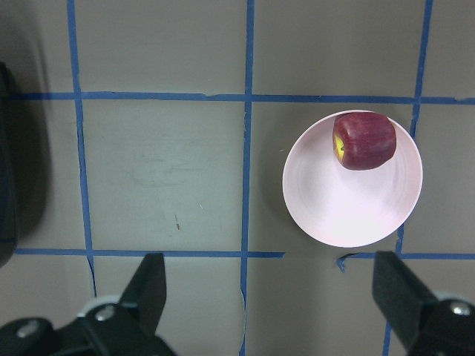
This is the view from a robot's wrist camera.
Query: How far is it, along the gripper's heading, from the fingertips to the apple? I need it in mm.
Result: Approx. 278 mm.
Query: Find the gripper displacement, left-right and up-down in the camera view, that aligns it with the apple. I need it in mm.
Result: 128 mm right and 33 mm up in the end effector's frame.
